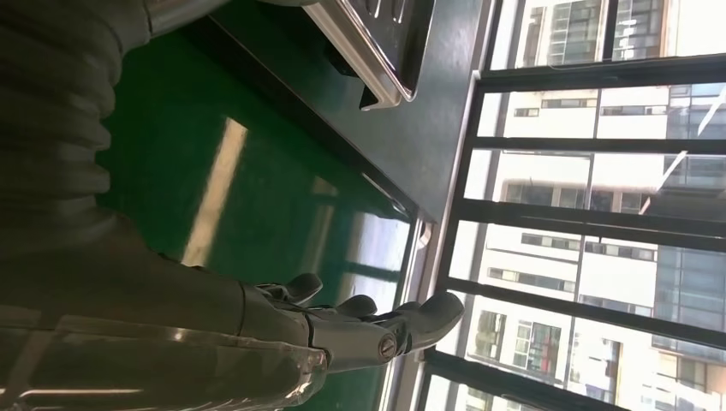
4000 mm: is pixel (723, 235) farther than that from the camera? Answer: nope
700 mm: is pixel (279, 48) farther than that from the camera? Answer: nope
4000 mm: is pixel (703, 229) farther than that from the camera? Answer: nope
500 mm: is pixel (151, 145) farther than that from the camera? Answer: nope
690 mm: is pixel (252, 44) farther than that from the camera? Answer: nope
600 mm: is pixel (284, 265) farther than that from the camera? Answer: nope
